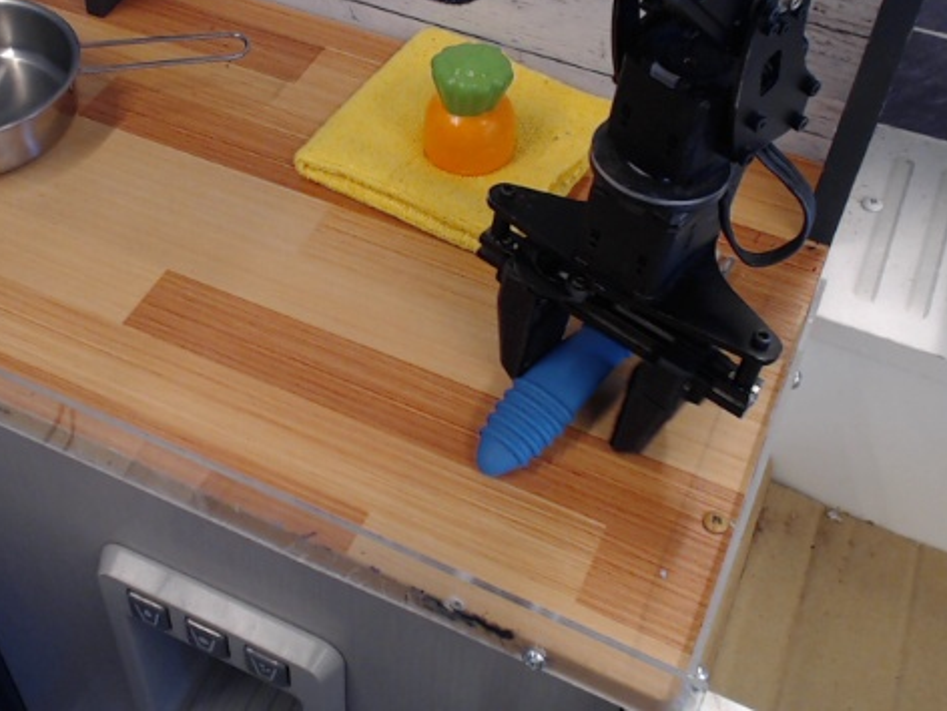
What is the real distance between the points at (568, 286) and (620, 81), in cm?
8.6
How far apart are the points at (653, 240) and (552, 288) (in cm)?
5.6
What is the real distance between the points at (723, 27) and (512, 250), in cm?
13.4
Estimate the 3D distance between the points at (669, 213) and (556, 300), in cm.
7.5
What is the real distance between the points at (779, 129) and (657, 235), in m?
0.045
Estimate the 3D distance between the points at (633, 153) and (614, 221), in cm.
2.6
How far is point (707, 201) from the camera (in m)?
0.338
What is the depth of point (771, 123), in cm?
33.1
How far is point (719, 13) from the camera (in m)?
0.283
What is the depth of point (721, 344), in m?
0.361
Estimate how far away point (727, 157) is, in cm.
33.2
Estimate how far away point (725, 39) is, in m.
0.295
